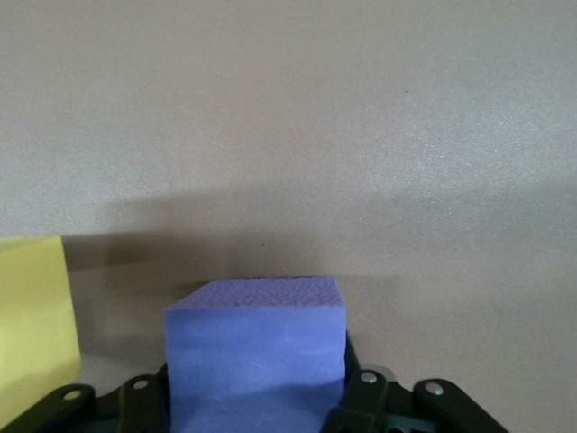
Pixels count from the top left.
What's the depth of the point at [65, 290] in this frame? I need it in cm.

I'd say 14.7 centimetres.

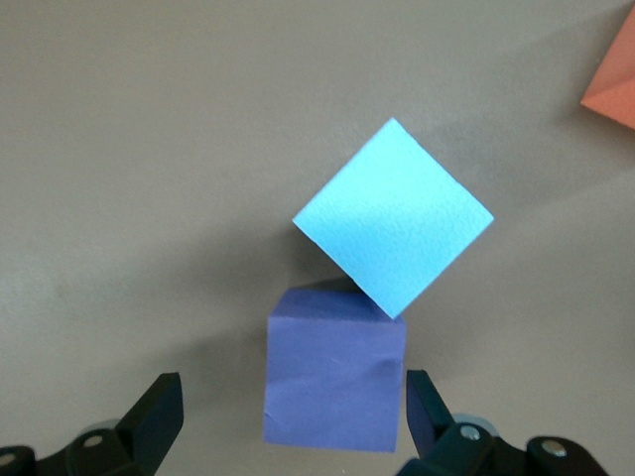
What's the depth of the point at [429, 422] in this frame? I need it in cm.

I'd say 11.7 centimetres.

